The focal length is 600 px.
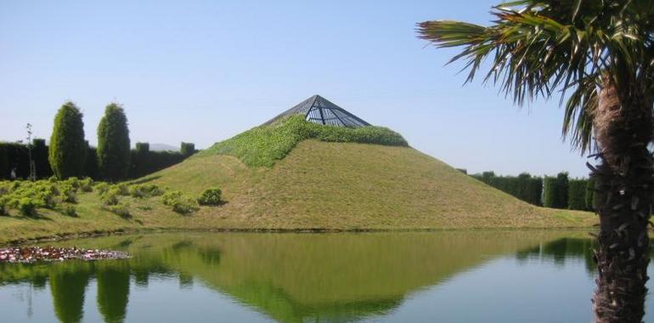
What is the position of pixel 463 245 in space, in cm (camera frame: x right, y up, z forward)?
(447, -275, 1959)

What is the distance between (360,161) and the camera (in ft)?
104

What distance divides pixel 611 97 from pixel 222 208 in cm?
2065

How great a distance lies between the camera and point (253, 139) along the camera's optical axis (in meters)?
34.1

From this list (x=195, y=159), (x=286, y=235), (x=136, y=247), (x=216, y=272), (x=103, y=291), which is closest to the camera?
(x=103, y=291)

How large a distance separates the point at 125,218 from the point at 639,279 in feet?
63.7

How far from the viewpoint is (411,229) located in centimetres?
2389

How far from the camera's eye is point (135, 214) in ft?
72.3

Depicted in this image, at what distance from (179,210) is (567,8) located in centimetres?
2031

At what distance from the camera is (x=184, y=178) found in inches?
1192

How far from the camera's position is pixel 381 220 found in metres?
24.5

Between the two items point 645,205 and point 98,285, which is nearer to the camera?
point 645,205

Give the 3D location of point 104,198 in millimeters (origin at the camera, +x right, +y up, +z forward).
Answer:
(-8491, -1407, 22734)

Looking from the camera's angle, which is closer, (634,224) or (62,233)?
(634,224)

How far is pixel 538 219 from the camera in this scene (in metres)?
27.5

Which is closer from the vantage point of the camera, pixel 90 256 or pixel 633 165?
pixel 633 165

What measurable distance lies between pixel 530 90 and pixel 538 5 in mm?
684

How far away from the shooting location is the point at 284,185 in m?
27.1

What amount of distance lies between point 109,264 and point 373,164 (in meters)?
19.9

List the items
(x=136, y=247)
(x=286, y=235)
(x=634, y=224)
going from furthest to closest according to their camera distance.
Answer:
(x=286, y=235) > (x=136, y=247) > (x=634, y=224)

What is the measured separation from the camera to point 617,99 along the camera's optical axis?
4.74 meters

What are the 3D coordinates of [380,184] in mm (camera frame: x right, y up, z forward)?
(2623, -1136, 29031)

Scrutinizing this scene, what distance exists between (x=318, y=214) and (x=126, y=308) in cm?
1509
